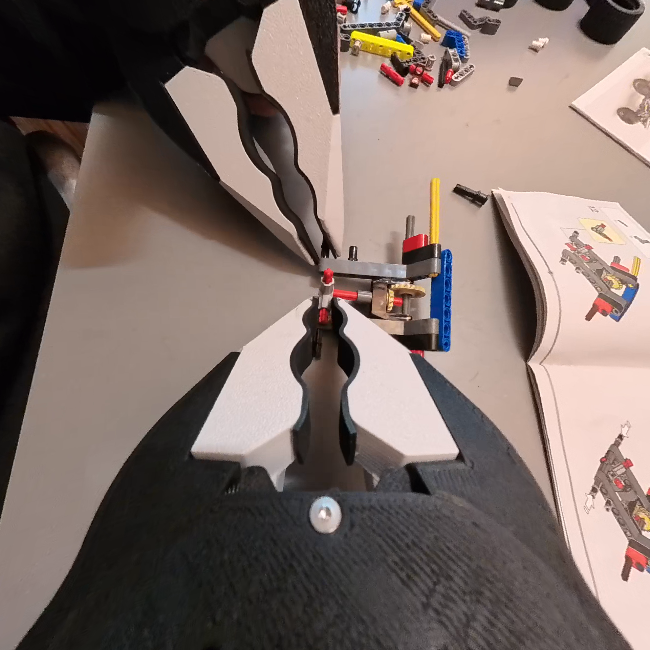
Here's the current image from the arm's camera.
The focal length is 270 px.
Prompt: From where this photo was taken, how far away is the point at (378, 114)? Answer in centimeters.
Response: 21.6 cm

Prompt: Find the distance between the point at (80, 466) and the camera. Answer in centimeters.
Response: 12.7 cm

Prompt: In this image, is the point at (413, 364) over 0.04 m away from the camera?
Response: yes

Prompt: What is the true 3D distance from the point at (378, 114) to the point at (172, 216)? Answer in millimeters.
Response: 175 mm

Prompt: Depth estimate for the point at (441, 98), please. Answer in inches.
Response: 9.0 in

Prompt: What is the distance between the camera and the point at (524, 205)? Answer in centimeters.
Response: 19.4 cm

